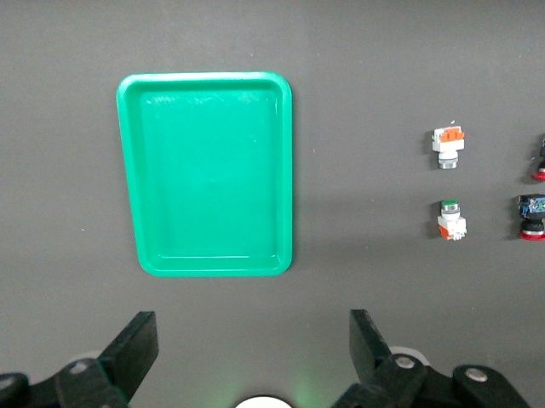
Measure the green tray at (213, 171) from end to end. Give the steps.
True size ~ 33.1 cm
Endpoints: (203, 73), (207, 276)
Apparent size = sqrt((207 - 203)**2 + (276 - 73)**2) = 203 px
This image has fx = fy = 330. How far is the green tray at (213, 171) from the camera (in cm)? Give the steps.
Depth = focal length * true size / apparent size = 330 * 33.1 / 203 = 53.8 cm
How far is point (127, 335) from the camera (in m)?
0.127
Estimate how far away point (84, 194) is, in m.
0.561
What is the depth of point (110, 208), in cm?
56.8
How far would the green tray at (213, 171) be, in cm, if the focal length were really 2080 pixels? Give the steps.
Depth = focal length * true size / apparent size = 2080 * 33.1 / 203 = 339.2 cm
